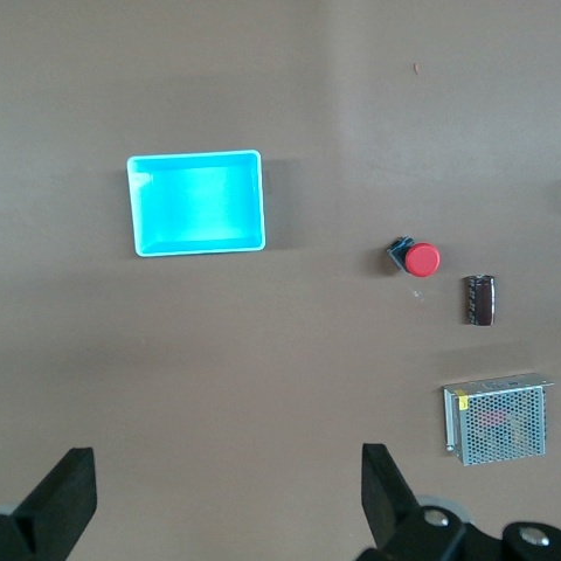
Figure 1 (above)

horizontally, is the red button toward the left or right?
Right.
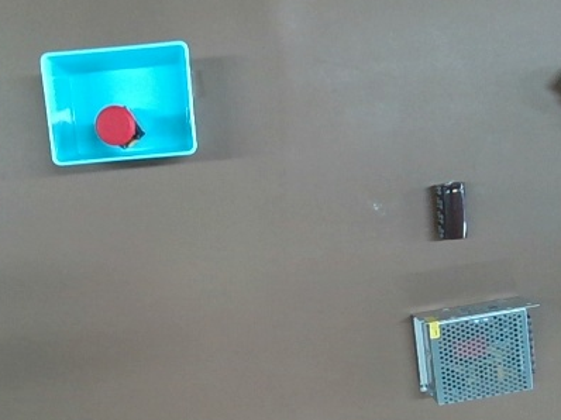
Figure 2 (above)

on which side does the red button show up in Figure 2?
Left.
